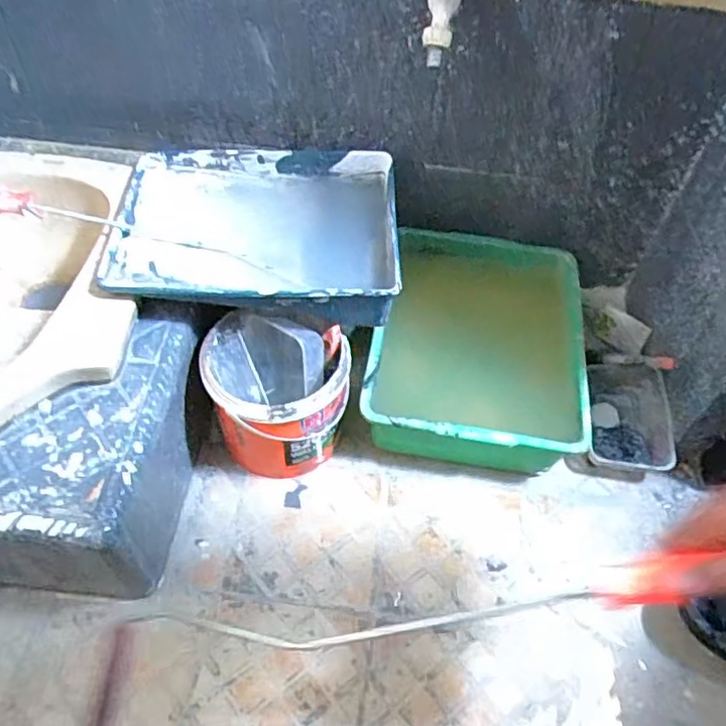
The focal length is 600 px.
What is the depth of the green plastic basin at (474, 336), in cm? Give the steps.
Edges: (477, 235), (477, 467)
True size ≈ 36.1 cm
Size in pixels = 467 - 235 = 232 px
Depth = focal length × true size / size in pixels = 600 × 36.1 / 232 = 93.4 cm
